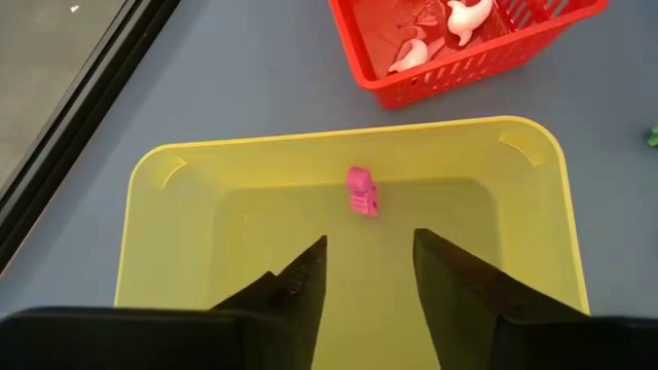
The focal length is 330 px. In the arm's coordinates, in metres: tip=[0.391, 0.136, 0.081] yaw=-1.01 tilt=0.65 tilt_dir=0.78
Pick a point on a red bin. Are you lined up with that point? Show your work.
Red bin: pixel (373, 30)
Where the gripper would land if lowered vertically: (375, 263)
Gap right in the picture ≈ 0.005 m
Gap up in the picture ≈ 0.151 m
Picture right, in the arm's axes = (cos(yaw), sin(yaw)) = (cos(-1.01), sin(-1.01)) = (0.532, -0.847)
Picture up, in the arm's axes = (-sin(yaw), cos(yaw)) = (0.847, 0.532)
Move = gap right * picture right + gap up * picture up = 0.005 * (0.532, -0.847) + 0.151 * (0.847, 0.532) = (0.131, 0.076) m
Goal = tip + move = (0.391, 0.136) + (0.131, 0.076) = (0.522, 0.212) m
Distance to move = sqrt(0.131^2 + 0.076^2) = 0.151 m
Lined up (within 0.02 m)? 0.151 >= 0.02, so no
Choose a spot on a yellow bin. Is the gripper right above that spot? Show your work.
Yellow bin: pixel (236, 200)
Where the gripper would land if lowered vertically: (375, 263)
Gap right in the picture ≈ -0.087 m
Gap up in the picture ≈ 0.040 m
Picture right, in the arm's axes = (cos(yaw), sin(yaw)) = (cos(-1.01), sin(-1.01)) = (0.532, -0.847)
Picture up, in the arm's axes = (-sin(yaw), cos(yaw)) = (0.847, 0.532)
Move = gap right * picture right + gap up * picture up = -0.087 * (0.532, -0.847) + 0.040 * (0.847, 0.532) = (-0.012, 0.095) m
Goal = tip + move = (0.391, 0.136) + (-0.012, 0.095) = (0.379, 0.231) m
Distance to move = sqrt((-0.012)^2 + 0.095^2) = 0.096 m
Lined up (within 0.02 m)? 0.096 >= 0.02, so no
